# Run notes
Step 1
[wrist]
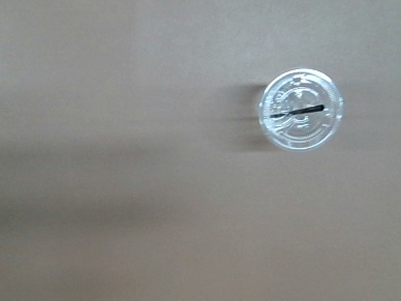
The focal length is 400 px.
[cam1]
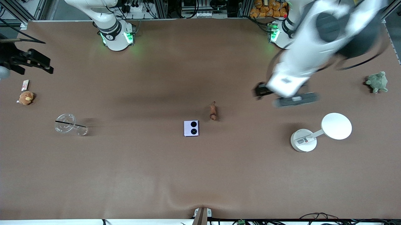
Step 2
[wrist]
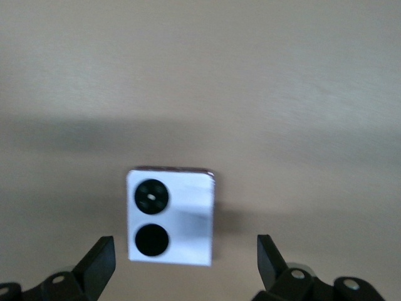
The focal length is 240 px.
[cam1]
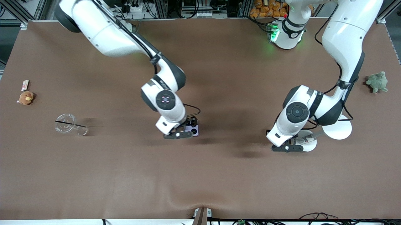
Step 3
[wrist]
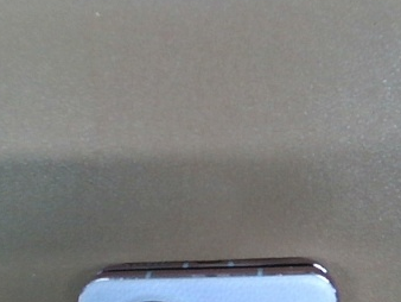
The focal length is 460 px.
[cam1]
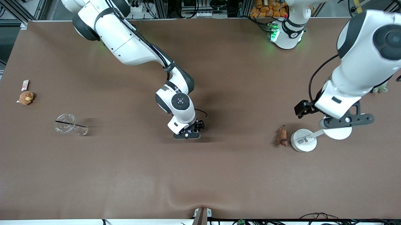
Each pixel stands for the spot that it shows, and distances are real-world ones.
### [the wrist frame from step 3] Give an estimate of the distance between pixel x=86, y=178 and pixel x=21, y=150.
23 mm

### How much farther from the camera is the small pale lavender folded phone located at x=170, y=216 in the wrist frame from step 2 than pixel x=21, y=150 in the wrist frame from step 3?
56 mm

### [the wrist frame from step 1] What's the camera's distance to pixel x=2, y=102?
609 mm

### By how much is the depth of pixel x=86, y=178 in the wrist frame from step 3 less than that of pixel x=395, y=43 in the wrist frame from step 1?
457 mm

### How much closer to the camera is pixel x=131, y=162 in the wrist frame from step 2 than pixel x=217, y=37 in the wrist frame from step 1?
378 mm

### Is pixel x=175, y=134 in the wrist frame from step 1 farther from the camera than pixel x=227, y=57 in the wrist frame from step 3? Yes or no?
Yes

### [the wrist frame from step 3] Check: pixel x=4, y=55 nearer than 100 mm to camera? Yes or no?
No

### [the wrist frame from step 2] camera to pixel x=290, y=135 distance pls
208 mm

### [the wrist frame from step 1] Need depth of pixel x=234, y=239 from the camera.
651 mm

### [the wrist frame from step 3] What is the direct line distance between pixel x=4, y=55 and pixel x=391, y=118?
121 mm

